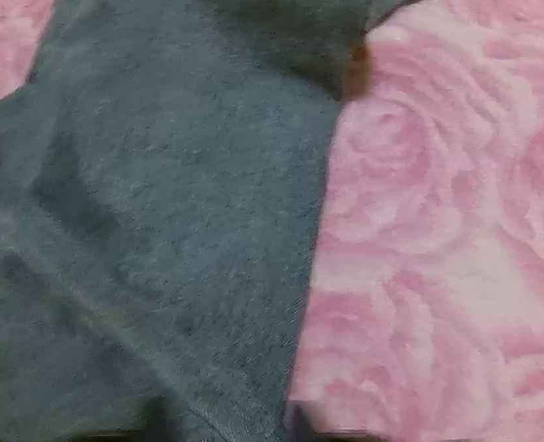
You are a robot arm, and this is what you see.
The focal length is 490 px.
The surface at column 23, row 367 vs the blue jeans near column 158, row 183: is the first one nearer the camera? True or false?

true

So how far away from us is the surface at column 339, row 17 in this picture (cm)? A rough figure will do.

22 cm

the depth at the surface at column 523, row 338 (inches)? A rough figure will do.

7 in

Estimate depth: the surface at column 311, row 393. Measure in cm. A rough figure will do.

16 cm

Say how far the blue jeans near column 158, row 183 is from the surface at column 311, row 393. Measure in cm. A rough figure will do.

11 cm

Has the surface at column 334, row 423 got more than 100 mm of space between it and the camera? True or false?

true

